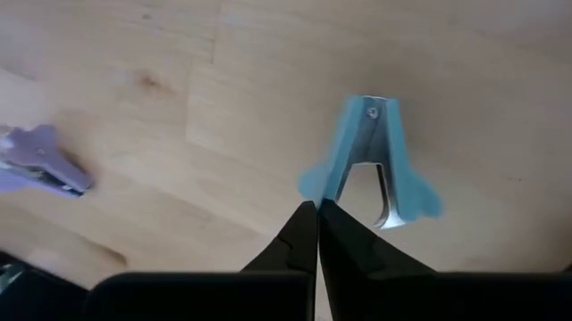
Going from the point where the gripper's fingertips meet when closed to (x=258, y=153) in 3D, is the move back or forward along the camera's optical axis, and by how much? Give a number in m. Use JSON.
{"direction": "forward", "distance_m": 0.045}

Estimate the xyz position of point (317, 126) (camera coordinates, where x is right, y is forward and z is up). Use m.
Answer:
(0.014, 0.136, 0.017)

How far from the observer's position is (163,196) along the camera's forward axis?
0.640ft

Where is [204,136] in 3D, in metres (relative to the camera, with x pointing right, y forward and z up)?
(-0.045, 0.159, 0.014)

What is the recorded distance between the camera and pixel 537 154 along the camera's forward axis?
0.11m

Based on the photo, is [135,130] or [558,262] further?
[135,130]

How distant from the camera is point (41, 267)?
1.039 feet

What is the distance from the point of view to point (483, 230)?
0.452 feet

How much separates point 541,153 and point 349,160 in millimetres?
75

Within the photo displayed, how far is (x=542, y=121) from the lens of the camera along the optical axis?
4.22 inches

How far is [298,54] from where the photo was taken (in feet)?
0.40

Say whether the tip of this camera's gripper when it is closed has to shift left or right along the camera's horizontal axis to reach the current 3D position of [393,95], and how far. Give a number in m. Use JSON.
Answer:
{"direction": "right", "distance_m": 0.033}

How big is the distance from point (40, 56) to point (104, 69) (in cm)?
4.3

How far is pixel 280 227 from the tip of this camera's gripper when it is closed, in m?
0.07

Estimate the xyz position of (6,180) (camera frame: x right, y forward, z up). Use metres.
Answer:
(-0.186, 0.190, -0.012)

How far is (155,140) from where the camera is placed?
0.560 feet

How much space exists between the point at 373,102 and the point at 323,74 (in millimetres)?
25

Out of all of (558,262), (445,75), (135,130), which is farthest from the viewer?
(135,130)

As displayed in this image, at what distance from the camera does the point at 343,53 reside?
116mm

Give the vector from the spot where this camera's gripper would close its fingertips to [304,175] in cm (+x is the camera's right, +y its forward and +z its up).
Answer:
(-0.2, 4.2, 1.2)

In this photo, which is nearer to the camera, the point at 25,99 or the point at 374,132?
the point at 374,132

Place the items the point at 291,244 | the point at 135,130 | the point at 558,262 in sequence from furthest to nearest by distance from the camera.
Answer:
the point at 135,130, the point at 558,262, the point at 291,244

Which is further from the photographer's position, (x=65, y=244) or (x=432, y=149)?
(x=65, y=244)

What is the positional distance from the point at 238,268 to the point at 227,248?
2.1cm

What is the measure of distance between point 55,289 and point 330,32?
1.307 ft

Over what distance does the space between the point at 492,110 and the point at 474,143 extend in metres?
0.01

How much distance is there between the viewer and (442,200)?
136 millimetres
